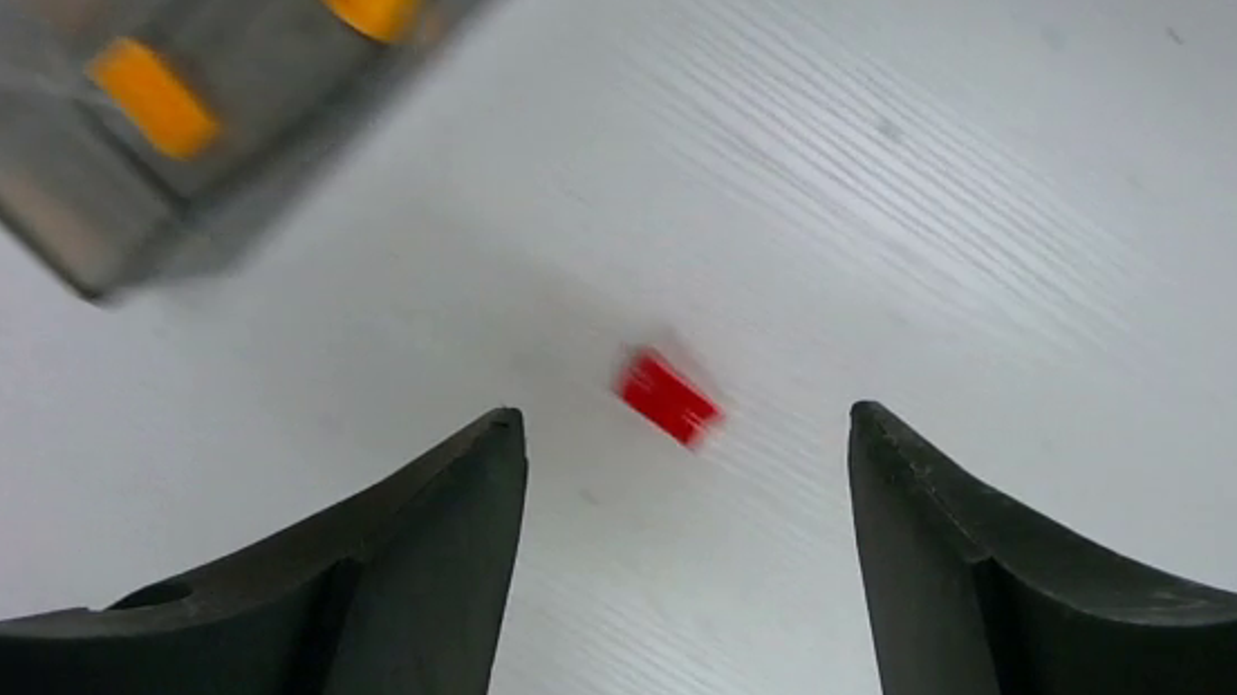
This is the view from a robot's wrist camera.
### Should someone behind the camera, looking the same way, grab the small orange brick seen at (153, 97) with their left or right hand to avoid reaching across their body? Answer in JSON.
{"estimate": "left"}

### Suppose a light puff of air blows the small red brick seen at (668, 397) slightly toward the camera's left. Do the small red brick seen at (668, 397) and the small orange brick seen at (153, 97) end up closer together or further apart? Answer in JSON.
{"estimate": "closer together"}

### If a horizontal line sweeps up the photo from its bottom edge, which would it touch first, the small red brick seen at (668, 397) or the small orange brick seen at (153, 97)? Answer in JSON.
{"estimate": "the small red brick"}

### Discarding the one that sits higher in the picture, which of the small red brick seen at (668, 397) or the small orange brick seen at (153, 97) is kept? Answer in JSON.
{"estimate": "the small red brick"}

